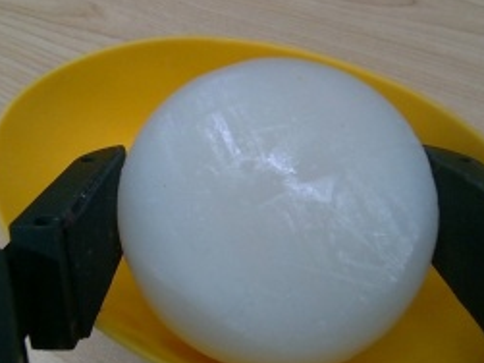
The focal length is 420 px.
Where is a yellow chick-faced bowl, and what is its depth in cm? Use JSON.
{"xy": [80, 112], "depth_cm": 11.5}
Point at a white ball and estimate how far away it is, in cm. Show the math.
Position in the image: (278, 194)
Edge pixels: (166, 101), (389, 325)
Apparent size = sqrt((389 - 166)^2 + (325 - 101)^2) = 316 px
Physical size: about 5.6 cm
Distance = focal length * physical size / apparent size = 420 * 5.6 / 316 = 7.4 cm
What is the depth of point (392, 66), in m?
0.17
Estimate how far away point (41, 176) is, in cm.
10.6
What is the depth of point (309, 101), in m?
0.08
